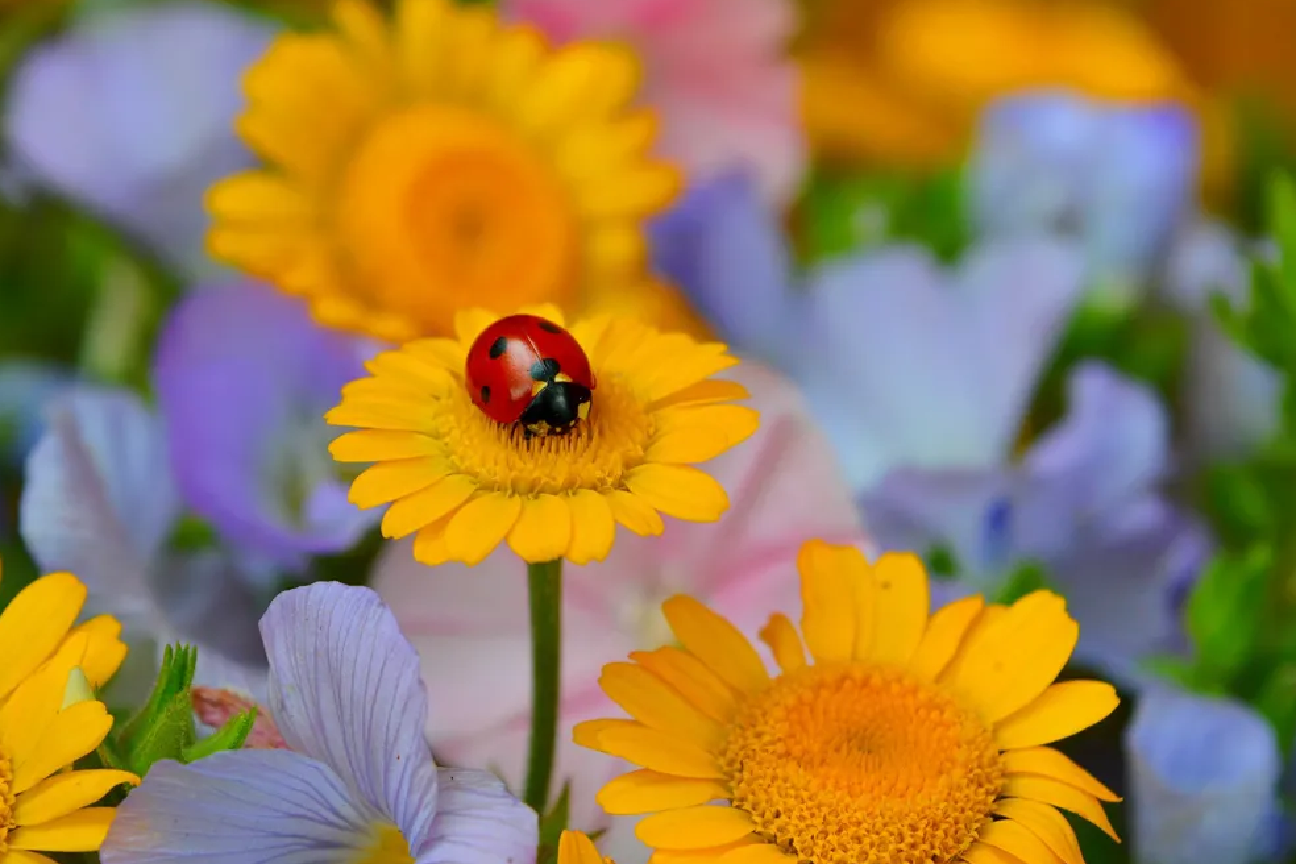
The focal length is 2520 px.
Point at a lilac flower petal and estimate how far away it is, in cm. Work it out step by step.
Location: (256, 420)
Edges: (217, 285), (298, 565)
Size in the image = √((298 − 217)² + (565 − 285)²) = 291 px
Actual size ≈ 1.8 cm
Distance = focal length × actual size ÷ size in the image = 2520 × 1.8 ÷ 291 = 15.6 cm
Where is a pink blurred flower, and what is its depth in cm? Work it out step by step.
Location: (615, 605)
Edges: (430, 729), (837, 465)
Size in the image = √((837 − 430)² + (729 − 465)²) = 485 px
Actual size ≈ 2.7 cm
Distance = focal length × actual size ÷ size in the image = 2520 × 2.7 ÷ 485 = 14.0 cm
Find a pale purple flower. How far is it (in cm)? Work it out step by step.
Location: (129, 540)
Edges: (49, 407), (253, 698)
Size in the image = √((253 − 49)² + (698 − 407)²) = 355 px
Actual size ≈ 2.0 cm
Distance = focal length × actual size ÷ size in the image = 2520 × 2.0 ÷ 355 = 14.2 cm
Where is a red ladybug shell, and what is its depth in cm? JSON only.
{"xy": [522, 365], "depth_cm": 11.7}
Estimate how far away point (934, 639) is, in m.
0.120
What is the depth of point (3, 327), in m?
0.191
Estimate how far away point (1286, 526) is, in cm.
16.2
